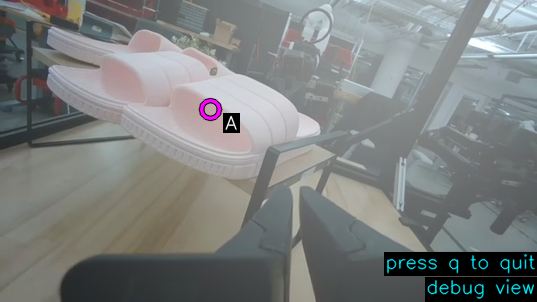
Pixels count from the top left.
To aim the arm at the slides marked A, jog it 5.5 centimetres to the left and 1.7 centimetres up.
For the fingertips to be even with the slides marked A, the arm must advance 10.4 centimetres.
